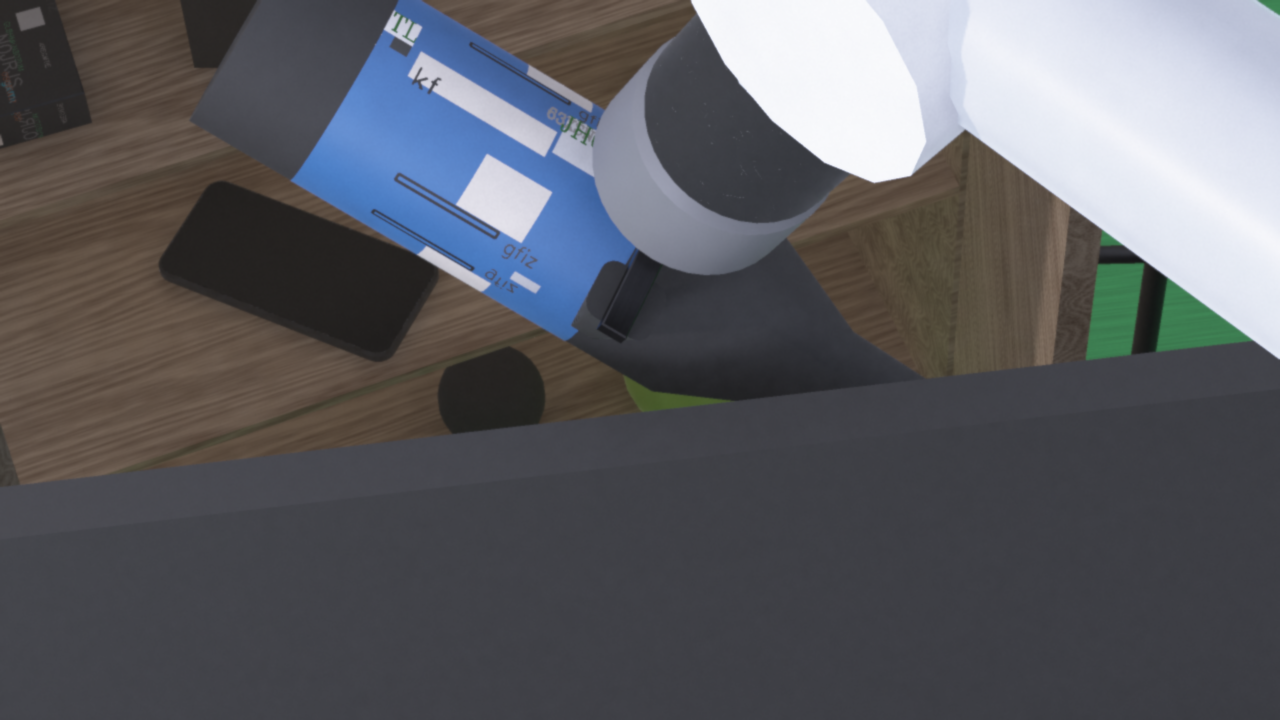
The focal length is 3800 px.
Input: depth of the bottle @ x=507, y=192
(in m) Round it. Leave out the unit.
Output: 1.3
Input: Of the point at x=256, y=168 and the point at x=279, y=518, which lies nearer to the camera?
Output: point at x=279, y=518
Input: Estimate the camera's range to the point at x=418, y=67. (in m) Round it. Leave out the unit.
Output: 1.3
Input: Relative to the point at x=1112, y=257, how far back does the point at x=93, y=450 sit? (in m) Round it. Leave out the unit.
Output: 0.5
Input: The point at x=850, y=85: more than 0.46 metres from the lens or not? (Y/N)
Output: Y
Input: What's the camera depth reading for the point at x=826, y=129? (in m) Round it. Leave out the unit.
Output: 1.1
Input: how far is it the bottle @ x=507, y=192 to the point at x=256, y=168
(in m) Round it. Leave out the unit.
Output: 0.9
